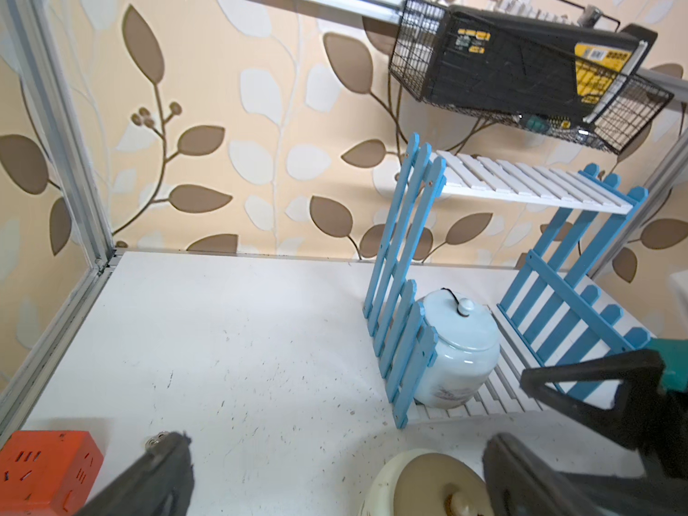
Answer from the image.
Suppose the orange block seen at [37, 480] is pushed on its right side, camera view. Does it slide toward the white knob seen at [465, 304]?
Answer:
No.
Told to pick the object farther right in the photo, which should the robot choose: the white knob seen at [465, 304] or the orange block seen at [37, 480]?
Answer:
The white knob.
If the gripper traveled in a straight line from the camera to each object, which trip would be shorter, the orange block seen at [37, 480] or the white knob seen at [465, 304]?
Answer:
The orange block.
